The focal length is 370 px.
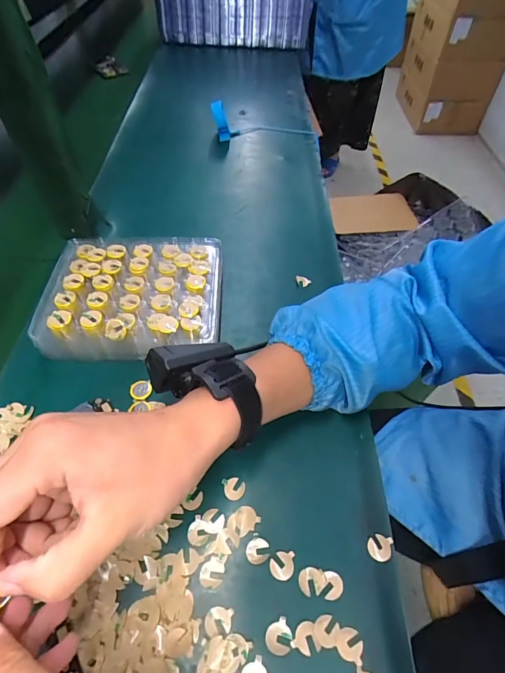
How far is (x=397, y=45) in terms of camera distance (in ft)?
4.949

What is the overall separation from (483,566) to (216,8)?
1126 mm

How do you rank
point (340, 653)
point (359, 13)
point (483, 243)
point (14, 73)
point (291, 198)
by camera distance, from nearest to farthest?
point (340, 653), point (483, 243), point (14, 73), point (291, 198), point (359, 13)

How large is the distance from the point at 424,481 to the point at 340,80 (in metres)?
1.767

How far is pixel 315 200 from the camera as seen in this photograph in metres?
0.564

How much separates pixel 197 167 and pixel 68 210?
276mm

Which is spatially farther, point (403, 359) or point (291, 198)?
point (291, 198)

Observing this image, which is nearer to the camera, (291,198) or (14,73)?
(14,73)

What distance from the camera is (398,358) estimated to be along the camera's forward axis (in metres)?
0.328

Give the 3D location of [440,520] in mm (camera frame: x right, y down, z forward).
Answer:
(228, 223, 451)

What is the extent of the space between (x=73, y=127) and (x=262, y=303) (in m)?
0.808

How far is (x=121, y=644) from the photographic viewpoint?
0.241 metres

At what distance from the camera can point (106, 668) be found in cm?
23.4

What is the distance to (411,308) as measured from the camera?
325mm

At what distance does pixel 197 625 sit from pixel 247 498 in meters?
0.088

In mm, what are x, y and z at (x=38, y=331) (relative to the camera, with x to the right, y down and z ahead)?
(-199, -4, 347)

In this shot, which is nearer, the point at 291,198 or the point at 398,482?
the point at 398,482

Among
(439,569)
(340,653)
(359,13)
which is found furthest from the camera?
(359,13)

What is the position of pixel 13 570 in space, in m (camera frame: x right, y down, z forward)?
(-0.114, 0.111, 0.177)

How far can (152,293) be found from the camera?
37.5cm

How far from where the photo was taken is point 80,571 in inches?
7.12

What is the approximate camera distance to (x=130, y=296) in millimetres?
370

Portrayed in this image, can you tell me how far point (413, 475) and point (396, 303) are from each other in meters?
0.278
